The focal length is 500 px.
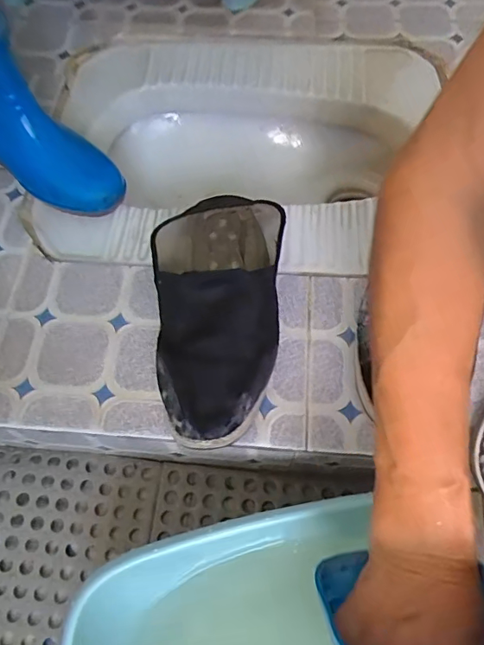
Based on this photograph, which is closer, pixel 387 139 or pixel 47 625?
pixel 47 625

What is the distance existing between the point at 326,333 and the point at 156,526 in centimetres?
25.8

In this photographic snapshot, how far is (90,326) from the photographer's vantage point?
50.6cm

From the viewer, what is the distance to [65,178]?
0.562 metres

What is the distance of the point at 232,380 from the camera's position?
0.436 m

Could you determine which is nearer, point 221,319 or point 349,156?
point 221,319

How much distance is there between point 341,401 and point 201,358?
0.136 metres

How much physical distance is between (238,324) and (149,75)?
56.7 cm

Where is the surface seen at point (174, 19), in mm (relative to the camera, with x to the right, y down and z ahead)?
(-105, -471, 780)

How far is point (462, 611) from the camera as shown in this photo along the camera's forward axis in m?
0.270

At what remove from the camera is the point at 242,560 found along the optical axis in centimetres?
43.7

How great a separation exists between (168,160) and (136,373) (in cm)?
39.8

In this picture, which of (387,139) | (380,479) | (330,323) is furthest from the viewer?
(387,139)

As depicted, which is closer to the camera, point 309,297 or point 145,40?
point 309,297

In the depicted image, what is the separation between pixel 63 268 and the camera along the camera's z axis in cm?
54.3

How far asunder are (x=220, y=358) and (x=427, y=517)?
0.210 m

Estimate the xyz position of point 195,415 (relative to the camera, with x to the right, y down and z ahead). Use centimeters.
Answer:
(-3.9, 7.7, 41.9)

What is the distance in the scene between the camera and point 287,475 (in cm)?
53.0

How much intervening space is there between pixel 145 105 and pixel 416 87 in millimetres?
370

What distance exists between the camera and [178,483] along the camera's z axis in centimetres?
52.8

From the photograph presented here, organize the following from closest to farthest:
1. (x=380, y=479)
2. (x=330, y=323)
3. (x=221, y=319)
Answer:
(x=380, y=479)
(x=221, y=319)
(x=330, y=323)

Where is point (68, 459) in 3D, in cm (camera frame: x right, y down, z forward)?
(-18.6, 14.7, 54.0)

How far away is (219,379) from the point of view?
0.432 meters
